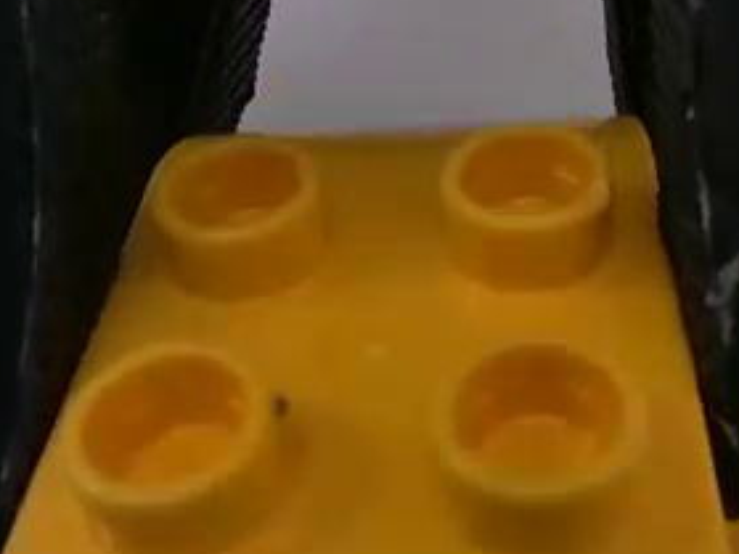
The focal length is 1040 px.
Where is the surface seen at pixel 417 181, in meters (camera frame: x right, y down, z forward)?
(0.003, -0.006, 0.068)

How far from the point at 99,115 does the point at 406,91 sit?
0.369 feet

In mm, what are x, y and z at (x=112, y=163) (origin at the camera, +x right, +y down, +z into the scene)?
(-16, -7, 64)

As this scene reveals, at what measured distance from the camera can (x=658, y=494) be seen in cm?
5.0

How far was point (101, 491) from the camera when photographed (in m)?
0.050

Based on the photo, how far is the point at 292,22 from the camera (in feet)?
0.608

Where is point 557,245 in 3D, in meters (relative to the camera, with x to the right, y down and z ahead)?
(0.011, -0.002, 0.060)

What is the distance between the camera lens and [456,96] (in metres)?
0.168

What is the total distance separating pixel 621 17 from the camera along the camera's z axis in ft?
0.276

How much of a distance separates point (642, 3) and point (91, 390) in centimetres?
5.2

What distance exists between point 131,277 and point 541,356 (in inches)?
1.02

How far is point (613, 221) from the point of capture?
63 millimetres

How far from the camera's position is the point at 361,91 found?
0.561ft

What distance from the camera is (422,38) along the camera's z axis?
0.587 ft

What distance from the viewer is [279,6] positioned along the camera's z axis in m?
0.189
